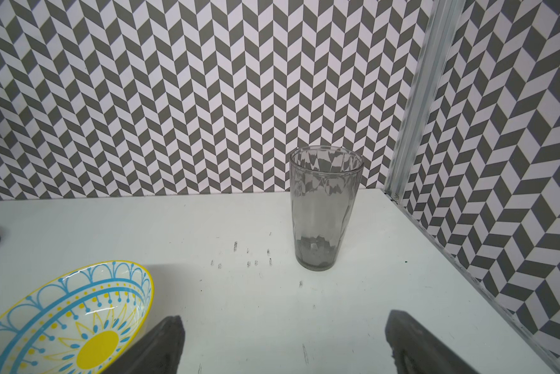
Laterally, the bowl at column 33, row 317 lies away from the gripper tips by 23 centimeters left.
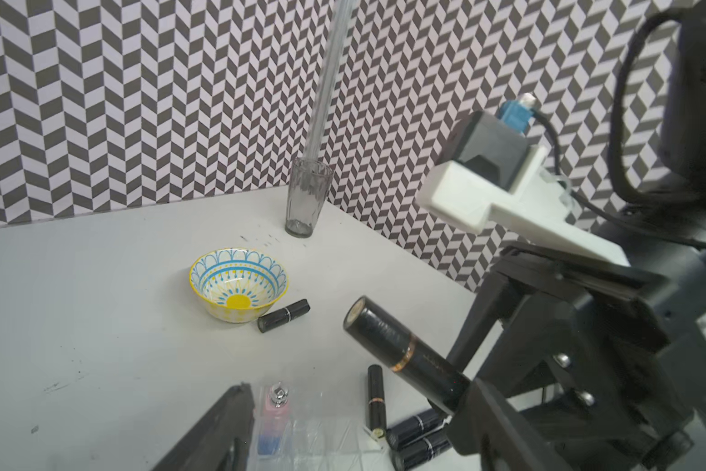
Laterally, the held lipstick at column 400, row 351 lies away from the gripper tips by 2 centimeters right.
